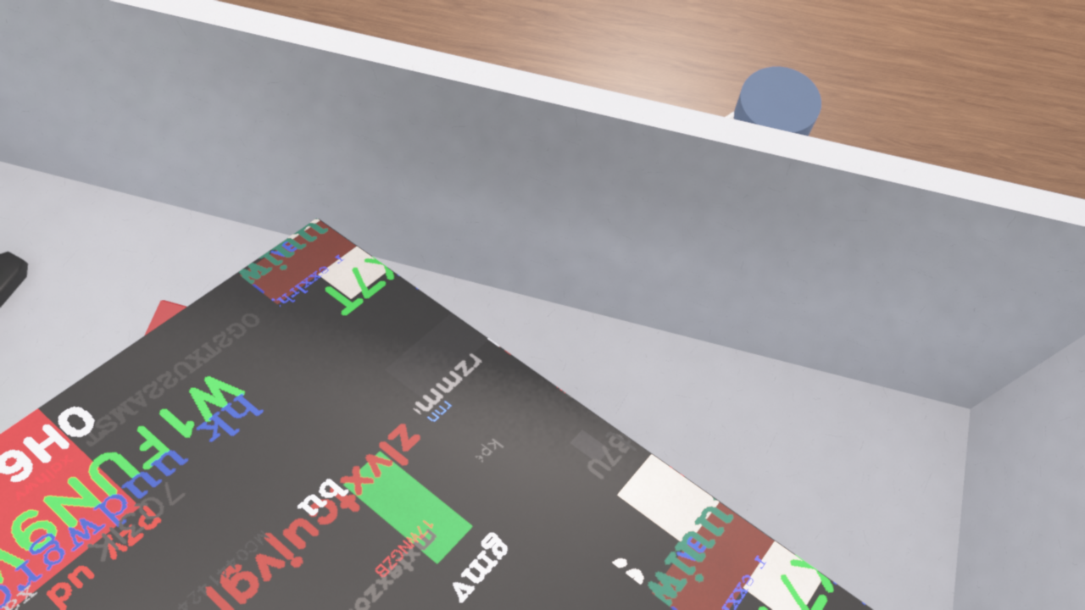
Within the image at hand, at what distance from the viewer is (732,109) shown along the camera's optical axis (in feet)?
5.090

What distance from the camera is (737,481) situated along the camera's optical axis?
41.8 centimetres

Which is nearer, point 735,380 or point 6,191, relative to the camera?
point 735,380

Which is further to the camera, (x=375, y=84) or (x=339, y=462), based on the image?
(x=375, y=84)

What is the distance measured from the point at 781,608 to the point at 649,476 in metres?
0.055

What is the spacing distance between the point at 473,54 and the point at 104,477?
4.660 feet

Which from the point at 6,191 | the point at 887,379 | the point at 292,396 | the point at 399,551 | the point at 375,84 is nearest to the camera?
the point at 399,551

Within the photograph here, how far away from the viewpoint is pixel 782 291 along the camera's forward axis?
37.6cm

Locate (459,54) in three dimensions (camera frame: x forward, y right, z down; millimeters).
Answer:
(1596, -148, -450)

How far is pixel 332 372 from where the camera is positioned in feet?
0.978

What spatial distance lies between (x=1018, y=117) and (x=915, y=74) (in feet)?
0.616

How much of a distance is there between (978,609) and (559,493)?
21.2 cm

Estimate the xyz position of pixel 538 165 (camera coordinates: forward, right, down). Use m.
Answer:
(0.339, -0.001, -0.053)

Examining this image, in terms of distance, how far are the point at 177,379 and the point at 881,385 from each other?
320mm

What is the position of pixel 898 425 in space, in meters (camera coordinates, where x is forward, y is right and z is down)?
(0.429, 0.172, 0.058)

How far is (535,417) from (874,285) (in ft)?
0.500

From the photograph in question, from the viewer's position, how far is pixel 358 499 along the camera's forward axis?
270mm

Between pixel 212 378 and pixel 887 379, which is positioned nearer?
pixel 212 378

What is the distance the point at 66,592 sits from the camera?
0.802 ft

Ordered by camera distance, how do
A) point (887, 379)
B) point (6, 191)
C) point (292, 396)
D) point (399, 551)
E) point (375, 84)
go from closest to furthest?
point (399, 551)
point (292, 396)
point (375, 84)
point (887, 379)
point (6, 191)

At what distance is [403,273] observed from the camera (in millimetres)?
460

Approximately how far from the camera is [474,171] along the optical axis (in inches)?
14.03

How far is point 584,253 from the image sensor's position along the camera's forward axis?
0.395 metres
